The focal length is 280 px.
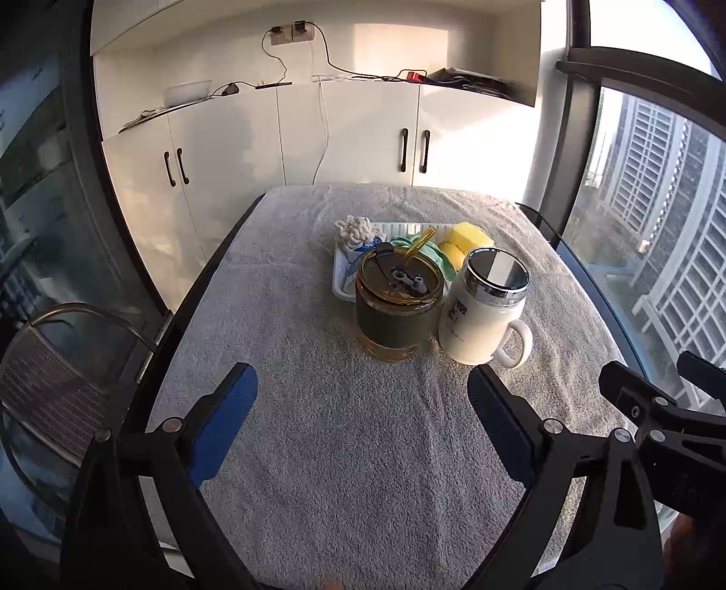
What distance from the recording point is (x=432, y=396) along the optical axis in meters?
0.28

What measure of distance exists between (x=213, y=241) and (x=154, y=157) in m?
0.40

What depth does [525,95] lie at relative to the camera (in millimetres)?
599

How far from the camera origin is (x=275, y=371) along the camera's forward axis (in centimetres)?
30.6

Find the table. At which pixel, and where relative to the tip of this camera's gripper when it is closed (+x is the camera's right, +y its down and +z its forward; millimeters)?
(363, 476), offset (3, 139, 90)

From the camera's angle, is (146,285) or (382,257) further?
(146,285)

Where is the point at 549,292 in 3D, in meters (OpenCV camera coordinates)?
(0.327, 0.003, 0.406)

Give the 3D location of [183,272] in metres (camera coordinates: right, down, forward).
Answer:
(-0.765, -0.078, 1.035)

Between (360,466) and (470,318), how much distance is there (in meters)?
0.18

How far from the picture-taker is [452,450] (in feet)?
0.78

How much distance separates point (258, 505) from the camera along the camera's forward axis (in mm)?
190

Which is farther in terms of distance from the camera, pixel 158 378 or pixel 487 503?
pixel 158 378

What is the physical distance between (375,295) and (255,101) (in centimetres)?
70.1

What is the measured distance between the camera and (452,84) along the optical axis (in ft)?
2.21

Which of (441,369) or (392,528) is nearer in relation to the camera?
(392,528)

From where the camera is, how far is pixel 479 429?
0.820 feet

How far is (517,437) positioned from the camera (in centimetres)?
6.9

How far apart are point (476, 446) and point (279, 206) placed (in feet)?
1.98
